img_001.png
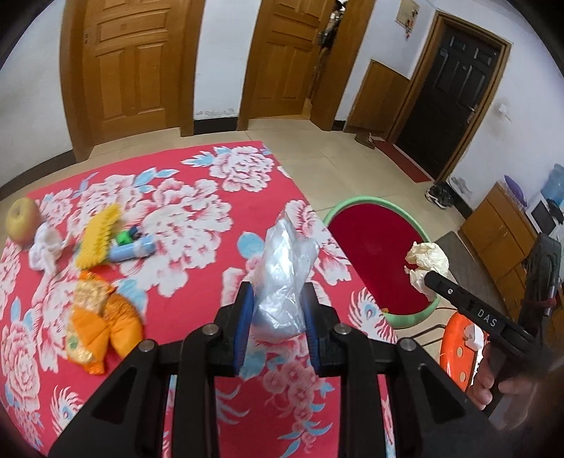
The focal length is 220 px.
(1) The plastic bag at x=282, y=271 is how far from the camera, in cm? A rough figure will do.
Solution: 11 centimeters
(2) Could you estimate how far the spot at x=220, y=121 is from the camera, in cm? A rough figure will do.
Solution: 146 centimeters
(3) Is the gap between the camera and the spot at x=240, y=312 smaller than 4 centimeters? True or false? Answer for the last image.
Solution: false
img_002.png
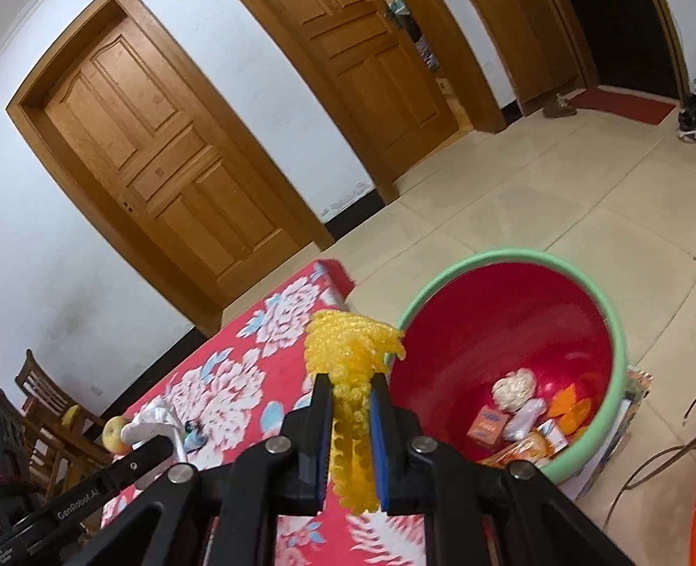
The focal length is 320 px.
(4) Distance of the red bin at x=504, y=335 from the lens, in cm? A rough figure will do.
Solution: 38 centimeters
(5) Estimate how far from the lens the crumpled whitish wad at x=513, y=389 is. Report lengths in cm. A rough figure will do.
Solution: 41 centimeters
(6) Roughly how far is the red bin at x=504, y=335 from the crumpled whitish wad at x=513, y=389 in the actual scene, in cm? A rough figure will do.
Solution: 9 centimeters
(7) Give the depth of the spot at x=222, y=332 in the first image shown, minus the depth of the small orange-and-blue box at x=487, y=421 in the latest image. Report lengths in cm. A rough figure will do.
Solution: -32 centimeters
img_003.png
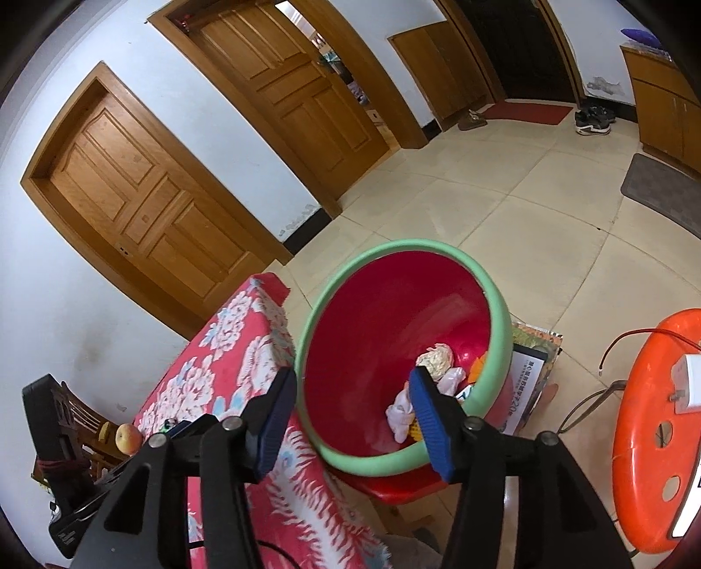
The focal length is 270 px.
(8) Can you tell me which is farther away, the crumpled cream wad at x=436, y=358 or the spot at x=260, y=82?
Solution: the spot at x=260, y=82
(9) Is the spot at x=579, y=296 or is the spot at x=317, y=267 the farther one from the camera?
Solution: the spot at x=317, y=267
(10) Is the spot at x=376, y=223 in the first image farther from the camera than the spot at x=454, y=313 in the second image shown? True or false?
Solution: true
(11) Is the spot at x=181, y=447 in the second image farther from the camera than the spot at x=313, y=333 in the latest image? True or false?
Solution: false
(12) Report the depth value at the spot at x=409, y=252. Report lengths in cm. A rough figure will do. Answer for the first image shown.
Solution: 23 centimeters
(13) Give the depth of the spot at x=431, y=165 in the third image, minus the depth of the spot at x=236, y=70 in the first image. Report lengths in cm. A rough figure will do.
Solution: 31 centimeters
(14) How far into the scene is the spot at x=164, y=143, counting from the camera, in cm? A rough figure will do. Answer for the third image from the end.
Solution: 131 centimeters
